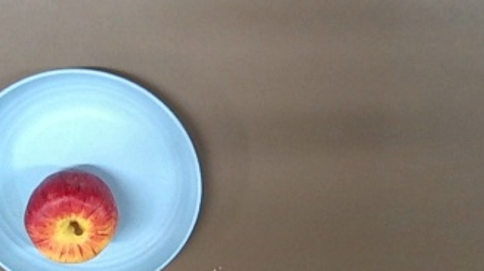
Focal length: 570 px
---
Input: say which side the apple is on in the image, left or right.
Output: left
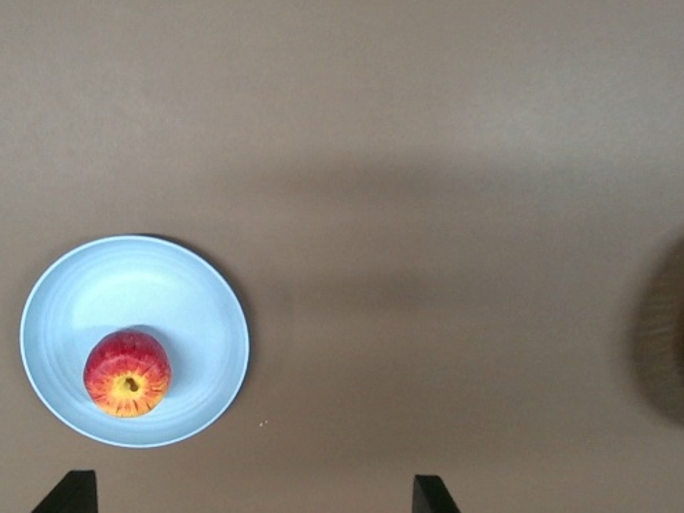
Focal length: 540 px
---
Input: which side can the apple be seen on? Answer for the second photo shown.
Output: left
